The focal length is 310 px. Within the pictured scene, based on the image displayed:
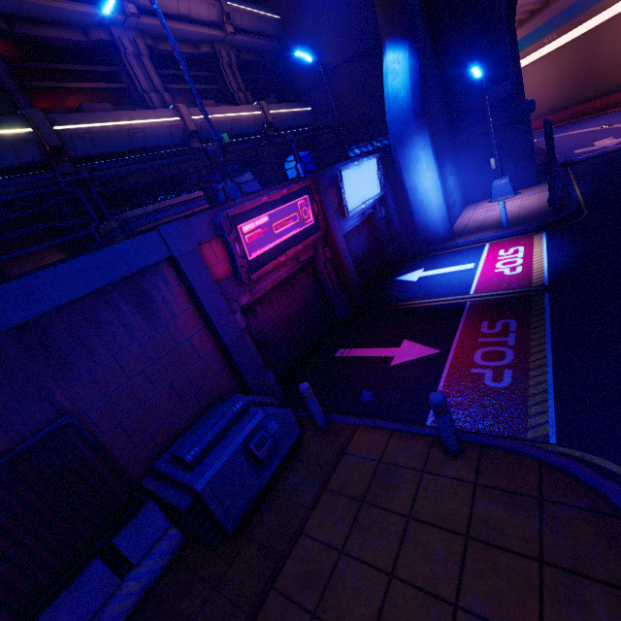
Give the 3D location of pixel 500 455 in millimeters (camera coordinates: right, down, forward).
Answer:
(2656, 2031, 4348)

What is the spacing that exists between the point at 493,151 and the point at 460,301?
1144 centimetres

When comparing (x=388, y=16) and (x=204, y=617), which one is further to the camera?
(x=388, y=16)

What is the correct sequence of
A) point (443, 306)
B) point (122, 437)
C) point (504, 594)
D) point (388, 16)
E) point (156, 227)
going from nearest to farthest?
point (504, 594) → point (122, 437) → point (156, 227) → point (443, 306) → point (388, 16)

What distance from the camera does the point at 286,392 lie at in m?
8.28

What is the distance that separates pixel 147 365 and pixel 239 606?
3760 mm

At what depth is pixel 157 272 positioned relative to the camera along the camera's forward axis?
5.80 meters

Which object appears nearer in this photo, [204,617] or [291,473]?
[204,617]

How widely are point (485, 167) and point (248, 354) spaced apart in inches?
680

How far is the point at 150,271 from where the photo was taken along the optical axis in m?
5.70

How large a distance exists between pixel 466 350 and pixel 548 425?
7.95 ft

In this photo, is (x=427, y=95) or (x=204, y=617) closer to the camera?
(x=204, y=617)

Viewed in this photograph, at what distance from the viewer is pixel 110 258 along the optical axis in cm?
495

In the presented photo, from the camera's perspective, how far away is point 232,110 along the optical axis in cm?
1406

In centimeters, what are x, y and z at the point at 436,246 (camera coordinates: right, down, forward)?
(552, -279, 1364)

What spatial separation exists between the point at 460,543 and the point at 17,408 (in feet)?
19.3

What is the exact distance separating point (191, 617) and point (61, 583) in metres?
1.71

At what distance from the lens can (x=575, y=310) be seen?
22.1 feet

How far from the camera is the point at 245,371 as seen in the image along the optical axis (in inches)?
266

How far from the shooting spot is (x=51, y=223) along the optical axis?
4.61 meters

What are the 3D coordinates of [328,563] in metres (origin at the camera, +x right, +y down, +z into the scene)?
(0.23, 3.24, 3.98)

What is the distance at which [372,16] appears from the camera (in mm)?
16438

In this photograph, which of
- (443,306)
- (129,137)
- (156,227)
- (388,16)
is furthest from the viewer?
(388,16)
